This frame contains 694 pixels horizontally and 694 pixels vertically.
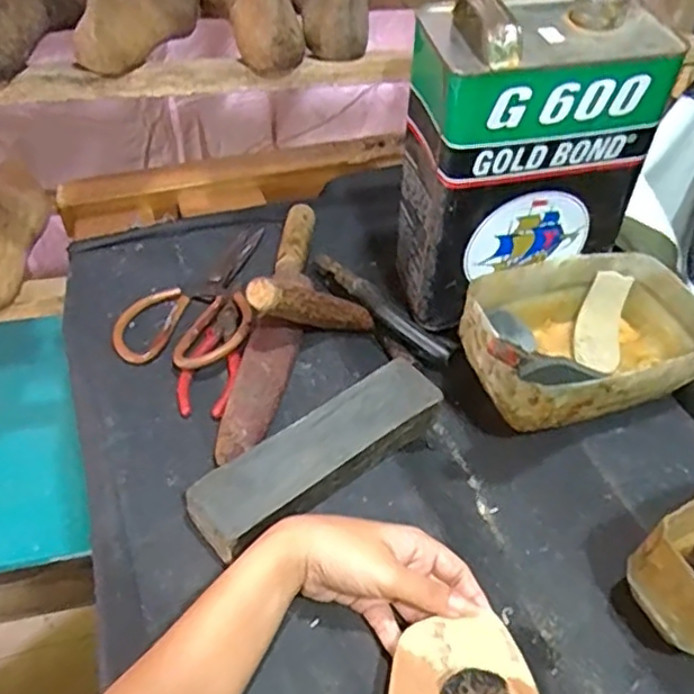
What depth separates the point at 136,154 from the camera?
1045 millimetres

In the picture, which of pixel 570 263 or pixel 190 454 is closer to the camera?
pixel 190 454

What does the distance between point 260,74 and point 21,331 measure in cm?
52.5

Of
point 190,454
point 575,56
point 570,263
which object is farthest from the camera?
point 570,263

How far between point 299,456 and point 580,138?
29.4 cm

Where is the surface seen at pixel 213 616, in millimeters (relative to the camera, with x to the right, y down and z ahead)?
(-72, 146, 363)

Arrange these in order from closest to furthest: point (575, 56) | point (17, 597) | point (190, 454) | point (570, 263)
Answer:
point (575, 56) → point (190, 454) → point (570, 263) → point (17, 597)

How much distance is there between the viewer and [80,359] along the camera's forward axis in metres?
0.548

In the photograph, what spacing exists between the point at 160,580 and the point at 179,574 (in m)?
0.012

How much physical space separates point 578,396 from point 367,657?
0.749 feet

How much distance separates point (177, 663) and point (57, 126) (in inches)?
33.35

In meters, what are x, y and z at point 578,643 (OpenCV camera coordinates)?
(0.155, 0.199, 0.453)

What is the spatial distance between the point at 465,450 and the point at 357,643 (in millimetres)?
198

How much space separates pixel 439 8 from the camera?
49.1 cm

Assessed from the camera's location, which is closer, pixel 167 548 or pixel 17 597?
pixel 167 548

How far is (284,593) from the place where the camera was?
38.5 cm

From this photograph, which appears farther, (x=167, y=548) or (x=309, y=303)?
(x=309, y=303)

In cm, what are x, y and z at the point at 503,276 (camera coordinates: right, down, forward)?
(12.5, -5.7, 54.5)

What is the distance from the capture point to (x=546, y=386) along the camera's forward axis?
0.466 m

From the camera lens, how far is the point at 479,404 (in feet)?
1.848

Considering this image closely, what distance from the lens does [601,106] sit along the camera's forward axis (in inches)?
18.08

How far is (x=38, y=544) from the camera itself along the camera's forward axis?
0.707 meters

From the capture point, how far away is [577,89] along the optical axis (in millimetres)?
447
